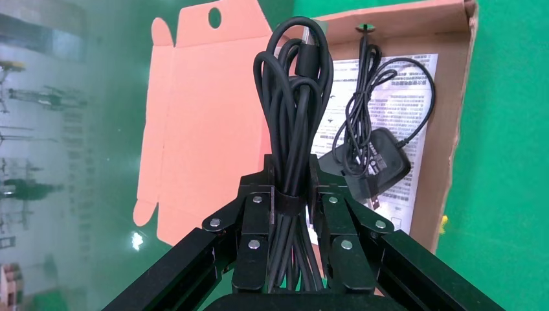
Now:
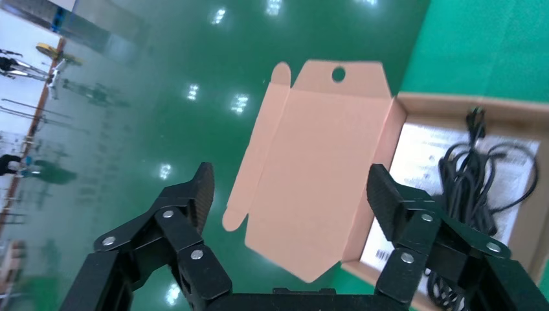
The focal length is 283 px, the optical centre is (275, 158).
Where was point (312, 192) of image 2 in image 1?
[212, 165]
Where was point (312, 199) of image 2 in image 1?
[214, 174]
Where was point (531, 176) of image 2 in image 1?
[431, 95]
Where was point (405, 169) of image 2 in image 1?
hidden
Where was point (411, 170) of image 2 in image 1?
hidden
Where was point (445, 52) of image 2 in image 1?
out of view
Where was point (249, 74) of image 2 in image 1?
[133, 39]
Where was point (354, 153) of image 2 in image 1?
[246, 110]
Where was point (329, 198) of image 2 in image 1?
[230, 169]
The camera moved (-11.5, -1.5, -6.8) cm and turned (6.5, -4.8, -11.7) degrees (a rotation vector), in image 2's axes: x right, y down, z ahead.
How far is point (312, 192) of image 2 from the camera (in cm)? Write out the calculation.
In image 1: (212, 165)
Lens distortion: small
With the camera's turn undone = (212, 165) rotated by (-6.5, 4.8, 11.7) degrees = (233, 186)
Disparity in x = 233 − 312 = -79 px
Pixels from centre = 233 − 275 = -42 px
Depth = (focal length × move right − pixels from centre × move ahead) / disparity = (283 × (-11.5) − (-42) × (-6.8)) / (-79) = (-3254.5 − 285.6) / (-79) = -3540.1 / (-79) = 44.8 cm
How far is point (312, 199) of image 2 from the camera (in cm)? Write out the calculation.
In image 1: (214, 174)
Lens distortion: small
With the camera's turn undone = (214, 174) rotated by (-6.5, 4.8, 11.7) degrees = (233, 196)
Disparity in x = 233 − 312 = -79 px
Pixels from centre = 233 − 275 = -42 px
Depth = (focal length × move right − pixels from centre × move ahead) / disparity = (283 × (-11.5) − (-42) × (-6.8)) / (-79) = (-3254.5 − 285.6) / (-79) = -3540.1 / (-79) = 44.8 cm
